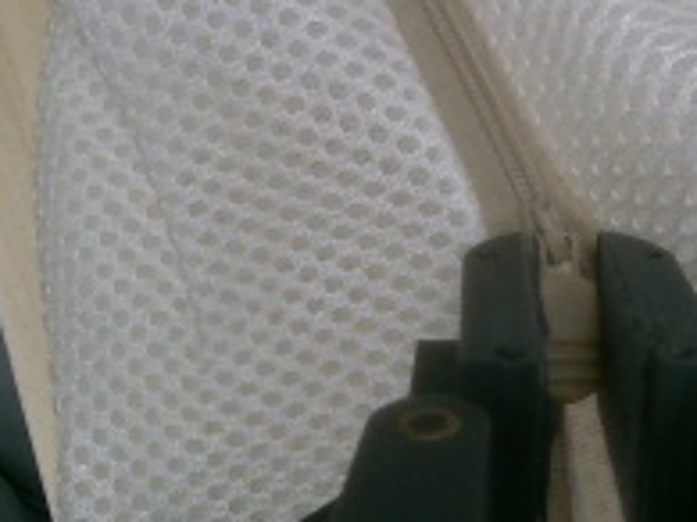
The surface at (655, 455) appears at a camera distance of 6.9 cm.
distance from the surface at (616, 327) to the surface at (655, 455) is roughly 1.5 cm
Of the surface at (262, 352) and the surface at (616, 327), the one with the larger depth is the surface at (262, 352).
A straight line from the surface at (262, 352) to the surface at (205, 334) would be 0.8 cm long.
